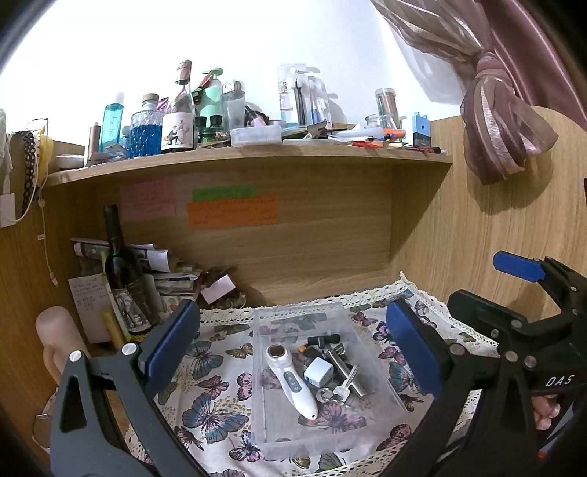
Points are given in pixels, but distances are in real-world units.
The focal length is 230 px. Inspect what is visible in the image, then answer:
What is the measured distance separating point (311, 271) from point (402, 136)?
386 mm

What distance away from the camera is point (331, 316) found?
479 millimetres

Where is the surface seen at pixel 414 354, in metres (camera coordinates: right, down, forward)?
(0.051, 0.049, 0.075)

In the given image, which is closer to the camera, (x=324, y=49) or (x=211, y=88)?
(x=211, y=88)

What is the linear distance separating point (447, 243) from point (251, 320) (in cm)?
44.8

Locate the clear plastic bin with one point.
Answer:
(385, 382)

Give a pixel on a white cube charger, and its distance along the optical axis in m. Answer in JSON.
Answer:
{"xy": [317, 371], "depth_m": 0.286}

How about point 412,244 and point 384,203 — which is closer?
point 412,244

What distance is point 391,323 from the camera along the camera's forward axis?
0.336 ft

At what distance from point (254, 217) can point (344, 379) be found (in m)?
0.382

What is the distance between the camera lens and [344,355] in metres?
0.347

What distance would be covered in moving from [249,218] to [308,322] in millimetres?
266

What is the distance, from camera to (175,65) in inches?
15.32

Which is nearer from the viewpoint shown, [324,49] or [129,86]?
[129,86]

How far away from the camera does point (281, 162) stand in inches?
14.12

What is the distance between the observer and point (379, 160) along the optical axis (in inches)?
14.25

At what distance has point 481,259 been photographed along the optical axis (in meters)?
0.309

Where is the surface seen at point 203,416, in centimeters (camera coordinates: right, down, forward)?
(-12.4, 24.7, 22.0)

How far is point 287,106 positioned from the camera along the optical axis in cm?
43.0
